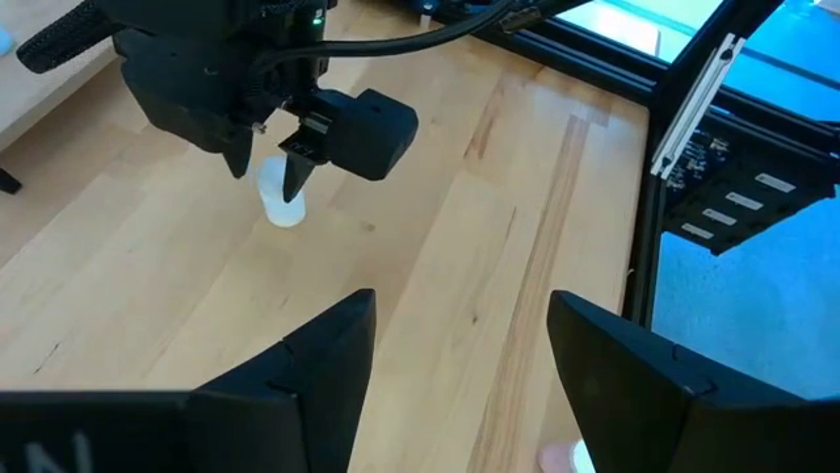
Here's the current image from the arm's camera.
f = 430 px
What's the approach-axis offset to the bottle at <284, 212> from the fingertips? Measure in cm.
24.1cm

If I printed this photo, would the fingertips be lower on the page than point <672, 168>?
yes

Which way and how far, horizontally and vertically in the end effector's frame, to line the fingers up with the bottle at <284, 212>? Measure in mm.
left by 127mm, down by 43mm

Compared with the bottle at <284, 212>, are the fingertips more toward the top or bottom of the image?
bottom

